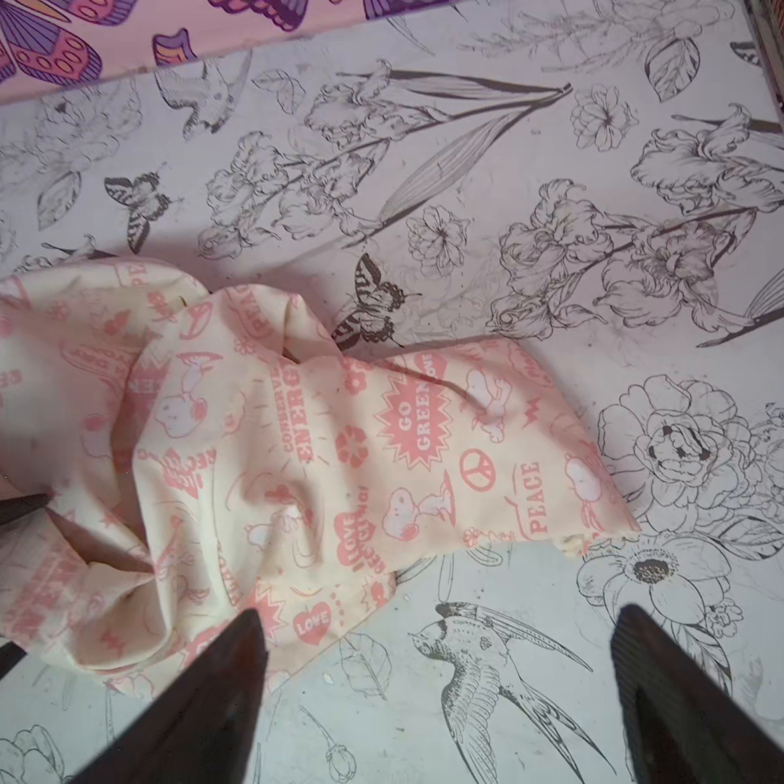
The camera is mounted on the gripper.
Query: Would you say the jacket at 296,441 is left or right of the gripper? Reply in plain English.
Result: Relative to the gripper, the jacket at 296,441 is on the left.
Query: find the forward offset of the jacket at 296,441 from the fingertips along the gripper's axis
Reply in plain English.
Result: Looking down the gripper's axis, the fingertips are behind the jacket at 296,441 by 0.181 m.
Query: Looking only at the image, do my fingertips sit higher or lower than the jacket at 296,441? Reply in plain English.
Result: In the image, the fingertips appear lower than the jacket at 296,441.
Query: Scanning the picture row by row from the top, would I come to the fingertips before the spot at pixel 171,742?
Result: Yes.
